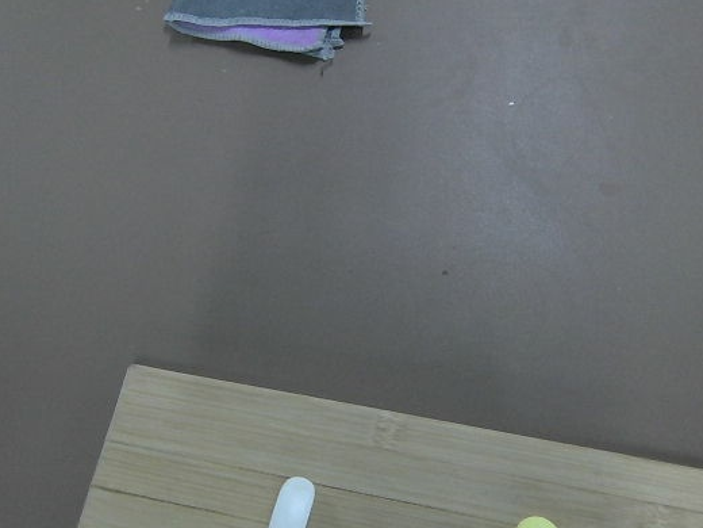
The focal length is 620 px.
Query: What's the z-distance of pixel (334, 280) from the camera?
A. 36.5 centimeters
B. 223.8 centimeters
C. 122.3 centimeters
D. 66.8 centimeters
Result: A. 36.5 centimeters
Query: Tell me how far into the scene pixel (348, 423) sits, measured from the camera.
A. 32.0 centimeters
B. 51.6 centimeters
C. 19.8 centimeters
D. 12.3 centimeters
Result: A. 32.0 centimeters
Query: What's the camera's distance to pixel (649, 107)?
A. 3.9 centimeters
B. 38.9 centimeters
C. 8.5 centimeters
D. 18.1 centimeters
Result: B. 38.9 centimeters
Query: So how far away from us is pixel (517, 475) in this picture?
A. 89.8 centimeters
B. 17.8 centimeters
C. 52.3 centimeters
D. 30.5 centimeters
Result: D. 30.5 centimeters
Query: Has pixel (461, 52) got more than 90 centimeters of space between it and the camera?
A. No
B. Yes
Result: A. No
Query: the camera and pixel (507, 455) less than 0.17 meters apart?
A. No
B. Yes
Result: A. No
